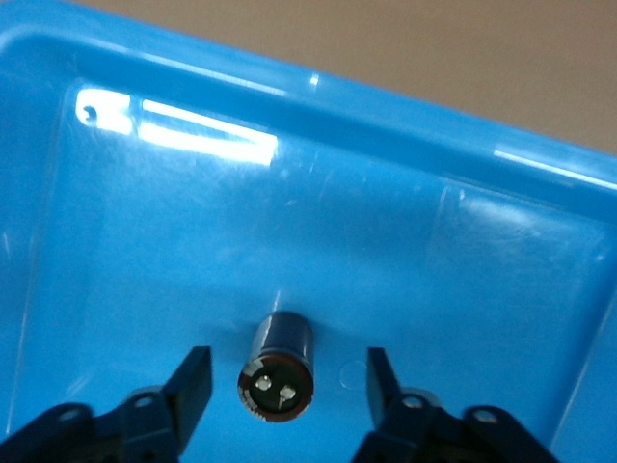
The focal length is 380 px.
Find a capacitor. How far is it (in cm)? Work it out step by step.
Pixel: (275, 381)
Endpoints: (244, 367), (311, 367)
Size in the image = 311 − 244 = 67 px
True size ≈ 2.7 cm
Depth = focal length × true size ÷ size in the image = 380 × 2.7 ÷ 67 = 15.3 cm
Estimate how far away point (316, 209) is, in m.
0.183
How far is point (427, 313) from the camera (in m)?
0.191
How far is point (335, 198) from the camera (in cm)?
18.2
